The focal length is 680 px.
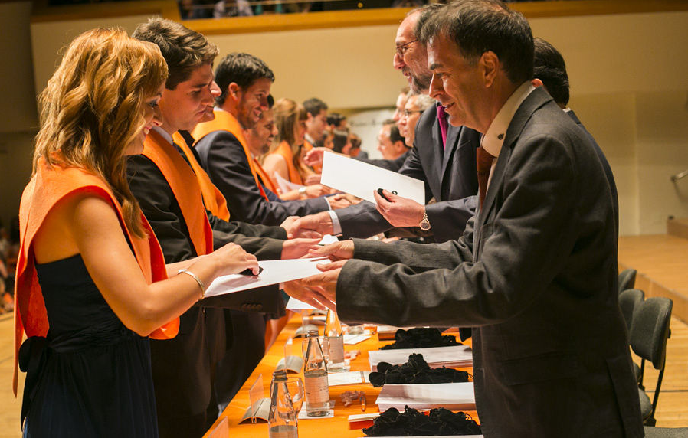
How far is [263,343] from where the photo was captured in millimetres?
3578

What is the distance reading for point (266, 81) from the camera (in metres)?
3.81

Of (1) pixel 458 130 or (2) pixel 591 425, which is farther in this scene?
(1) pixel 458 130

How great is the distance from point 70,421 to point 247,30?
9015 mm

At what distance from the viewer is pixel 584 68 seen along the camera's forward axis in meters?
10.1

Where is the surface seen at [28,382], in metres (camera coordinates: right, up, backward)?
(-0.72, -0.37, -1.56)

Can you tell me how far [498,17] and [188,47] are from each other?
129 cm

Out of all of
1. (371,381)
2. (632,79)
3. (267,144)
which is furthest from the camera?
(632,79)

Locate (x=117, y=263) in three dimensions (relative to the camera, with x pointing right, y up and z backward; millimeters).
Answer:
(-486, -94, -1462)

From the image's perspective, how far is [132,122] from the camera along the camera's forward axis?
1584 mm

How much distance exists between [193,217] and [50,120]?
0.75 meters

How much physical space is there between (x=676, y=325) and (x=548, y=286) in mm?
5316

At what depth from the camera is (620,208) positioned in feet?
37.3

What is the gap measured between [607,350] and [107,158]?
3.79 feet

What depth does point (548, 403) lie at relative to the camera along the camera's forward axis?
51.8 inches

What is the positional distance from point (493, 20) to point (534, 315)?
0.61 m

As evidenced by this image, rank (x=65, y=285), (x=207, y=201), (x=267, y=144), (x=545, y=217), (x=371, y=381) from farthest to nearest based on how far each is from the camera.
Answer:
(x=267, y=144), (x=207, y=201), (x=371, y=381), (x=65, y=285), (x=545, y=217)

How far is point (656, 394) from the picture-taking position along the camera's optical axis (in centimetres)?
296

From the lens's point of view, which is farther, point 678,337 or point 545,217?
point 678,337

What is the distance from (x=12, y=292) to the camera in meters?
8.52

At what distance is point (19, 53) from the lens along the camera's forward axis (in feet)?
33.1

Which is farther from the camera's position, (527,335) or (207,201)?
(207,201)

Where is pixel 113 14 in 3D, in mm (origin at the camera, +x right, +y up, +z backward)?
(-3326, 2951, -9811)
